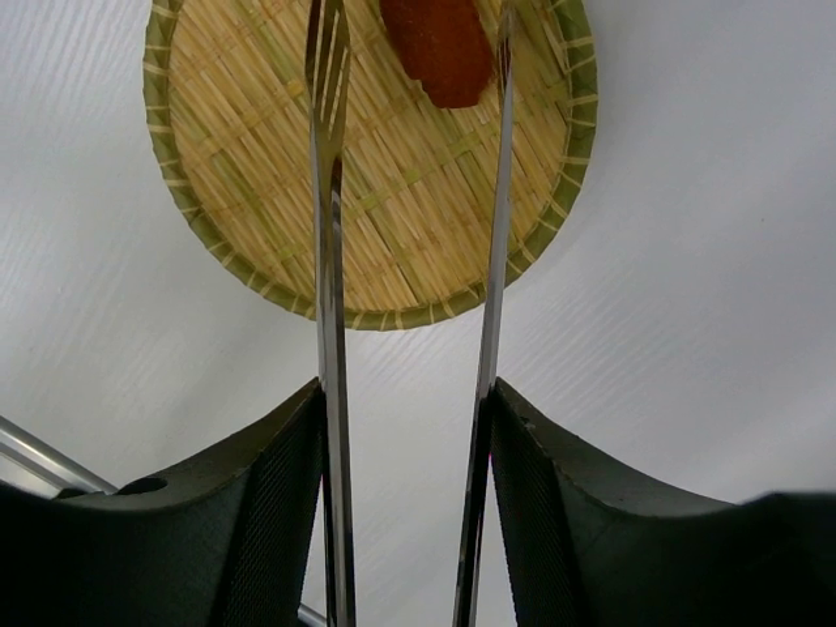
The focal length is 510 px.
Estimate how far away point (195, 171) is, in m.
0.217
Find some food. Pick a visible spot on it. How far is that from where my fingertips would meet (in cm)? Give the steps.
Where the fingertips would meet: at (405, 387), depth ≈ 14.9 cm
Food: at (439, 39), depth ≈ 18.5 cm
Forward = object depth - fingertip depth = 18.5 - 14.9 = 3.6 cm
Right of the fingertips ≈ 1.2 cm
Down from the fingertips ≈ -12.2 cm
Distance = √(forward² + right² + down²) = √(3.6² + 1.2² + (-12.2)²) = 12.8 cm
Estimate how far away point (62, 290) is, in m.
0.264
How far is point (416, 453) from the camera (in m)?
0.291
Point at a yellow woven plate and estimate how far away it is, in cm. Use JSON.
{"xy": [225, 92], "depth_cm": 20.6}
